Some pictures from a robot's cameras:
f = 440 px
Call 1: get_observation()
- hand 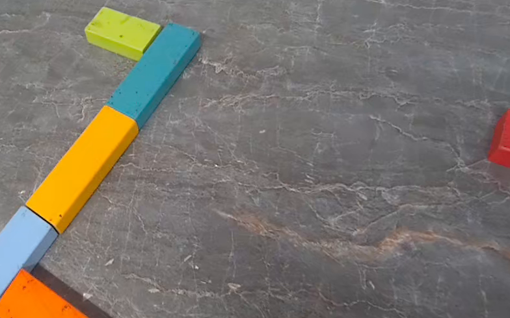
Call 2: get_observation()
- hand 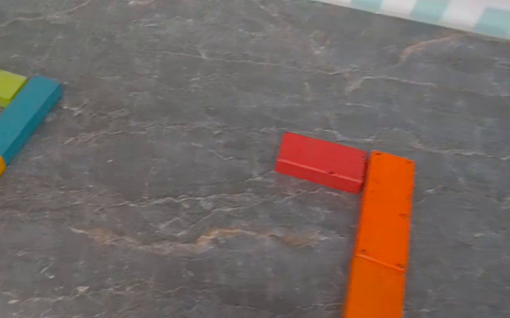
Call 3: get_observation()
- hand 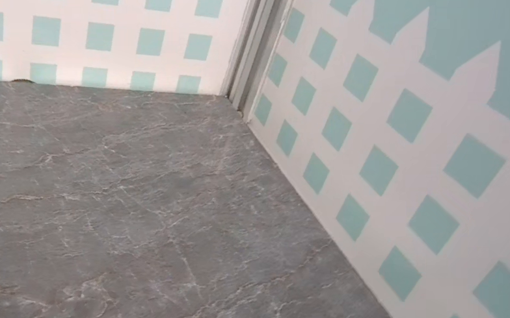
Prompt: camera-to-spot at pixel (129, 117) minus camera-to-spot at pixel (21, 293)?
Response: About 19.4 centimetres further away.

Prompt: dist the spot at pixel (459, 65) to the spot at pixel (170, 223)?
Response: Estimated: 22.4 centimetres.

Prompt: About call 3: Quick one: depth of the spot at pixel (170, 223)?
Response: The spot at pixel (170, 223) sits about 32.2 centimetres away.

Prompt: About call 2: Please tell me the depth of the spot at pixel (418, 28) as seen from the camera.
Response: 49.5 centimetres.

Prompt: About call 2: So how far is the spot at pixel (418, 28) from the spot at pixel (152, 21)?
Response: Close to 26.4 centimetres.

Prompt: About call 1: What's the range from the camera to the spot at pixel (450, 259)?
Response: It's 28.2 centimetres away.

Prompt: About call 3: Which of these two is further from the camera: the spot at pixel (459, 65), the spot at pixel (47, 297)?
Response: The spot at pixel (459, 65) is further.

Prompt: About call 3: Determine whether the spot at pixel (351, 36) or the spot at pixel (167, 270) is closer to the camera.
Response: Going with the spot at pixel (167, 270).

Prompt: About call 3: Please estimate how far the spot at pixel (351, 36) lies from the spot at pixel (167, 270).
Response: roughly 26.8 centimetres

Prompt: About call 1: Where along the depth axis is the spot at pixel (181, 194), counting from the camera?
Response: It's 29.1 centimetres away.

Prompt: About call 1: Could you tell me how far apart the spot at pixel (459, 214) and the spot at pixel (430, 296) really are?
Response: 5.1 centimetres

